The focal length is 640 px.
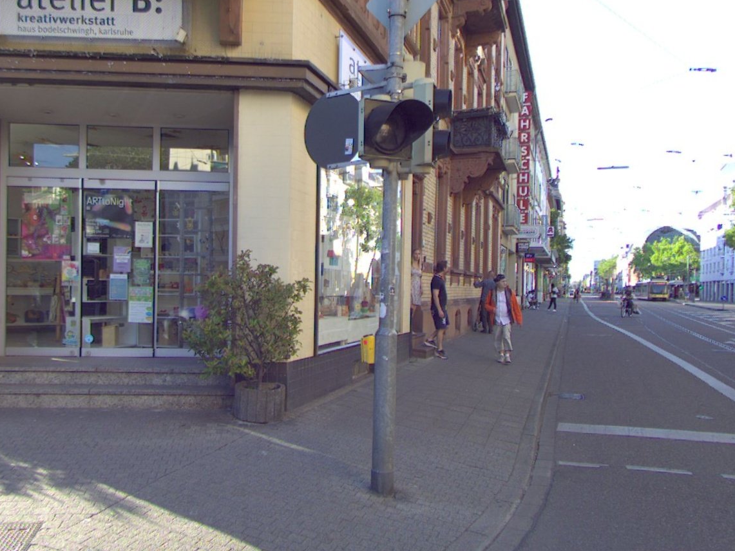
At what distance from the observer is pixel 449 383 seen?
30.1 feet

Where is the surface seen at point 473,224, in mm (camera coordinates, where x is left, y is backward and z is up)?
(-3189, -20432, 1489)

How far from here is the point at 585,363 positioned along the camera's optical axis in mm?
14122

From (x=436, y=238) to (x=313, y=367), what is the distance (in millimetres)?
8246

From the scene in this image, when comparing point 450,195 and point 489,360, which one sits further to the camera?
point 450,195

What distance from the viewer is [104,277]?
7.86 metres

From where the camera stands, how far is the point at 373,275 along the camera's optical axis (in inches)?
433

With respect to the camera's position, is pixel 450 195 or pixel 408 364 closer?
pixel 408 364

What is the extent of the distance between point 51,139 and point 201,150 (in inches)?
102

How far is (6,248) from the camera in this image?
7.19 meters

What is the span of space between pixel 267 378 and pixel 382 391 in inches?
81.7

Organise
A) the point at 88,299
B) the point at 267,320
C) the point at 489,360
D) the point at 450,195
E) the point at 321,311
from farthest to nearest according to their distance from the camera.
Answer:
the point at 450,195 > the point at 489,360 > the point at 88,299 > the point at 321,311 > the point at 267,320

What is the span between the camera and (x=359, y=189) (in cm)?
1077

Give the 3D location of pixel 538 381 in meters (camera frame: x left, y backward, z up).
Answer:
(-2.60, -10.35, -1.58)

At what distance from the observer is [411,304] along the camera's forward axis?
1181cm

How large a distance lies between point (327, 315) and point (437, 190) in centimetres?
781

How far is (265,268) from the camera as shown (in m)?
5.92

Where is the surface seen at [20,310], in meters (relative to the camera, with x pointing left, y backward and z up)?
(6.14, -10.62, -0.60)

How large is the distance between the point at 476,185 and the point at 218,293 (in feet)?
44.6

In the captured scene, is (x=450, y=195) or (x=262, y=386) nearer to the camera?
(x=262, y=386)

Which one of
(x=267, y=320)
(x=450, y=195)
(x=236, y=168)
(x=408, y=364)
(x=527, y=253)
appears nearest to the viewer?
(x=267, y=320)

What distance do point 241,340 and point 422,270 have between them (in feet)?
22.3

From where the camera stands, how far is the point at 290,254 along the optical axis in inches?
260
